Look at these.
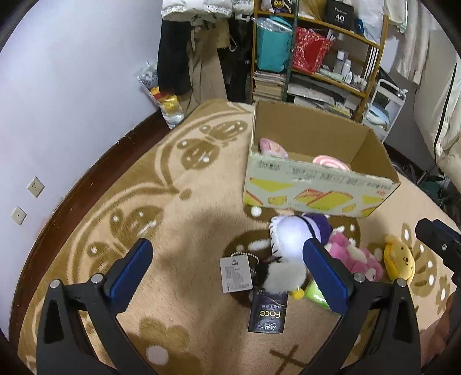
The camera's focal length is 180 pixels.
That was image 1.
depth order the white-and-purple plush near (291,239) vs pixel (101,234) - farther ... Pixel (101,234).
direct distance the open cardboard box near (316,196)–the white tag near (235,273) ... 0.16 m.
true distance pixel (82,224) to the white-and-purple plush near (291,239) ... 0.39 m.
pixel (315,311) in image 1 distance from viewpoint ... 0.19 m.
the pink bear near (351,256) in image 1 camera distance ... 0.19 m.
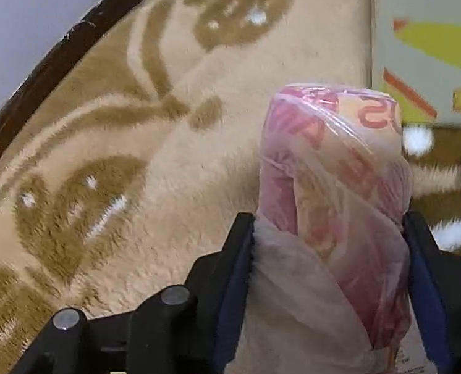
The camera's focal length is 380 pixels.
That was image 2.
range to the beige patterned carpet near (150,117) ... 0.25 m.
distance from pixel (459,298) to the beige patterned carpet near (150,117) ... 0.22 m.
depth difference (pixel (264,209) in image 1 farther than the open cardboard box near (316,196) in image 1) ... 0.05 m.
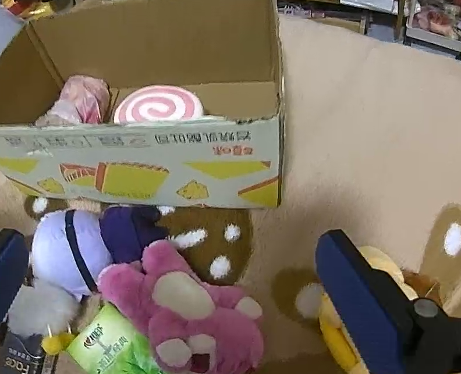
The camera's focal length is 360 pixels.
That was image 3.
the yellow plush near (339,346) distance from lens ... 0.21 m.
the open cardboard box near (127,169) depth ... 0.25 m.
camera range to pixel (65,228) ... 0.25 m.
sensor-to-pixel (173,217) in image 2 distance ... 0.20 m.
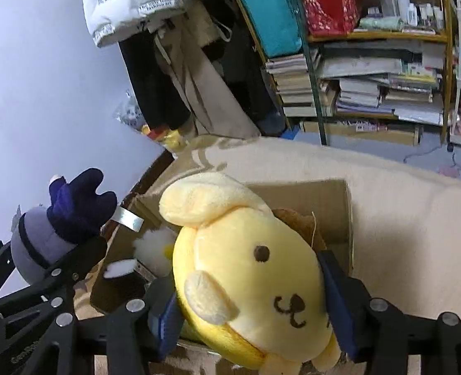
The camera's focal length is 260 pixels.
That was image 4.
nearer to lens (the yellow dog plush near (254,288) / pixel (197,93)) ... The yellow dog plush near (254,288).
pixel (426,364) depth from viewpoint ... 0.05 m.
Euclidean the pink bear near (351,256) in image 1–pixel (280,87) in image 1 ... 0.96 m.
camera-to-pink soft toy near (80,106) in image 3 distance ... 0.32 m.
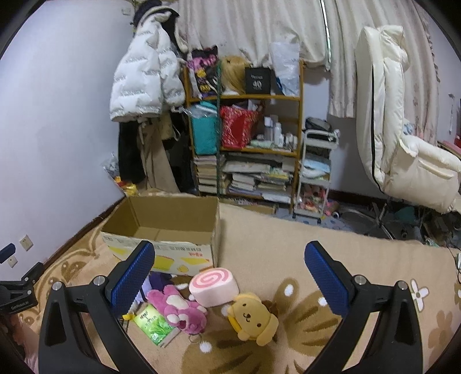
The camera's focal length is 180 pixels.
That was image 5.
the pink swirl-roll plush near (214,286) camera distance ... 0.27 m.
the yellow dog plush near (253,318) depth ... 0.23 m.
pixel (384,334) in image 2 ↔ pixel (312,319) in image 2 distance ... 0.02 m.
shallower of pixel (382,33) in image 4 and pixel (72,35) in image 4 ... Pixel (382,33) in image 4.
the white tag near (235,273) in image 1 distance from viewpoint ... 0.23 m.
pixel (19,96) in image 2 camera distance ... 0.94 m.
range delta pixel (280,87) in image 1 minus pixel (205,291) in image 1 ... 0.65 m.
